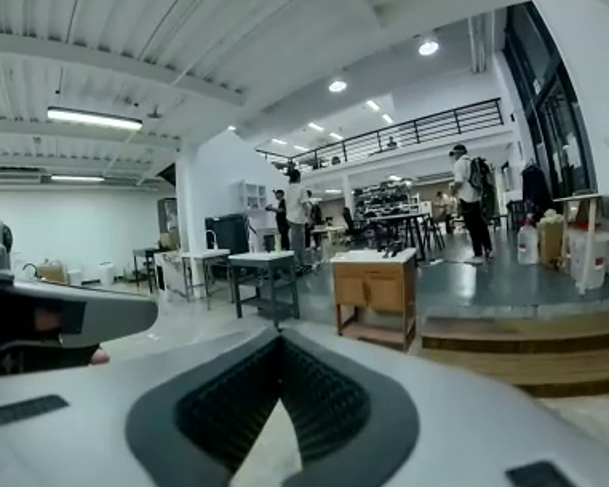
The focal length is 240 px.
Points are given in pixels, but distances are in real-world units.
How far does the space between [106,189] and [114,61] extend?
170.39 inches

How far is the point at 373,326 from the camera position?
2.089 metres

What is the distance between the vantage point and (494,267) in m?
2.667

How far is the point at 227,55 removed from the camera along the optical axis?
75.52 inches

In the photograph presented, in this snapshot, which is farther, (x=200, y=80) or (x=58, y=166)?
(x=58, y=166)

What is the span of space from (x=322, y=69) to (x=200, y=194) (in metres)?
2.823

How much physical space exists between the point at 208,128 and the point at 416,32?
295.6 cm

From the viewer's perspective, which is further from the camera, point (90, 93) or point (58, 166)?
point (58, 166)

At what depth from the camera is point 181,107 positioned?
273.5cm

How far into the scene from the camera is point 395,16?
1509 millimetres

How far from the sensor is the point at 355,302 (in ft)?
6.225

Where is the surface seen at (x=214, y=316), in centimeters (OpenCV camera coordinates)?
(-111.3, 95.4, 291.4)

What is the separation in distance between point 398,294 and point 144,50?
3056mm

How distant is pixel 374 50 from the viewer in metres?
1.833

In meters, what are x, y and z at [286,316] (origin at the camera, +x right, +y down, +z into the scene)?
(-0.198, 0.866, 2.814)

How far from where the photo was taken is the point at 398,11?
58.28 inches

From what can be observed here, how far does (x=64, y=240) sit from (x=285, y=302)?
5.461m

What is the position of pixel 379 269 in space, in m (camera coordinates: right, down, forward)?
(0.549, 0.192, 1.761)

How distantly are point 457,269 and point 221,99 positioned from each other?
3619 millimetres

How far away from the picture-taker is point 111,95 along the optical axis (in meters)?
2.046

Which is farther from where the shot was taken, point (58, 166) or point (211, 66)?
point (58, 166)

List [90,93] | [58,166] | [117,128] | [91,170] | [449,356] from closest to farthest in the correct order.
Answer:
[449,356], [90,93], [117,128], [58,166], [91,170]

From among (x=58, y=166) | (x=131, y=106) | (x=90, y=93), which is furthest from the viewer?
(x=58, y=166)
